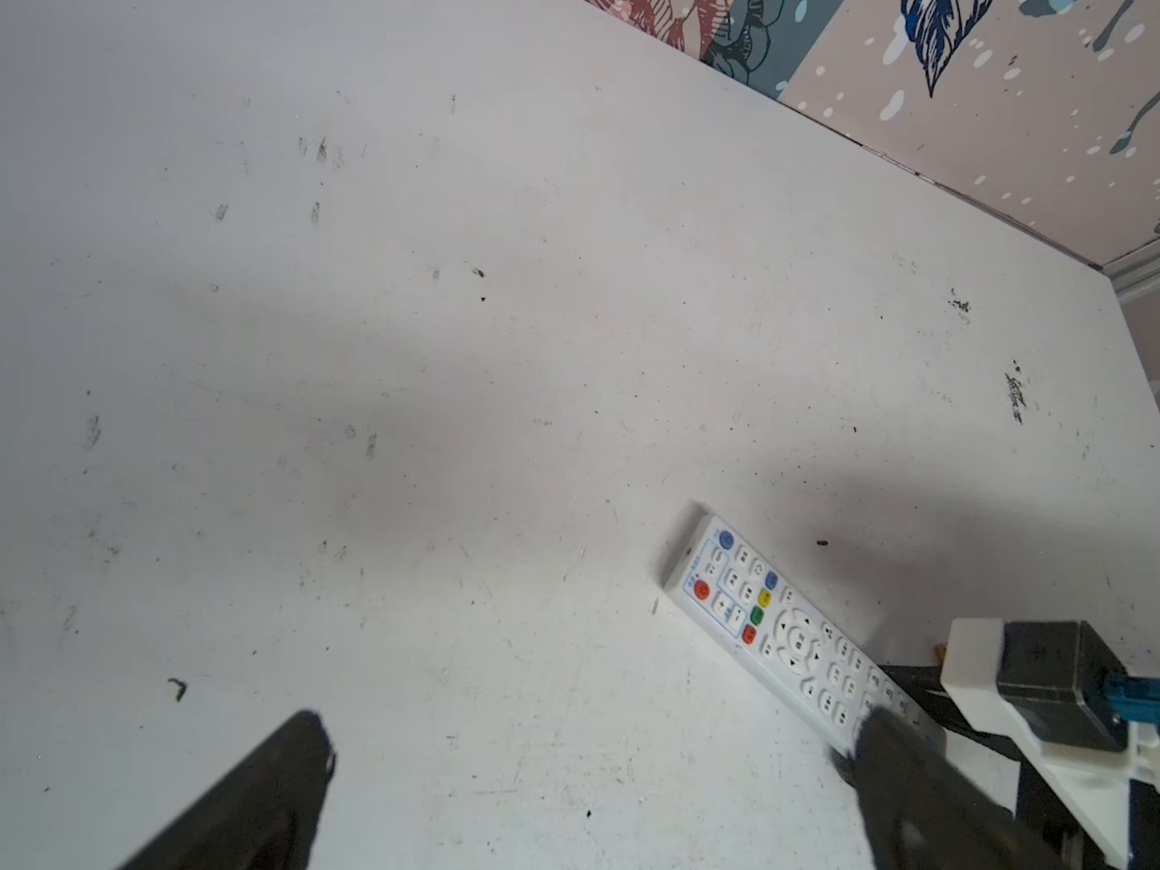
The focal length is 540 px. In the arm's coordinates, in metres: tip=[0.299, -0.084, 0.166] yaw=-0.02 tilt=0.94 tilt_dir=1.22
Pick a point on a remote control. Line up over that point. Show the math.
Remote control: at (762, 614)
Going straight down, the gripper lands at: (426, 702)
Error right in the picture ≈ 0.167 m
Error up in the picture ≈ 0.036 m
Picture right, in the arm's axes = (cos(yaw), sin(yaw)) = (cos(-0.02), sin(-0.02)) = (1.000, -0.020)
Picture up, in the arm's axes = (-sin(yaw), cos(yaw)) = (0.020, 1.000)
Move = error right × picture right + error up × picture up = 0.167 × (1.000, -0.020) + 0.036 × (0.020, 1.000) = (0.168, 0.033) m
New position = tip + move = (0.299, -0.084) + (0.168, 0.033) = (0.467, -0.051) m
Length of the move = √(0.168² + 0.033²) = 0.171 m
Lined up to begin with (within 0.02 m)? 0.171 ≥ 0.02, so no
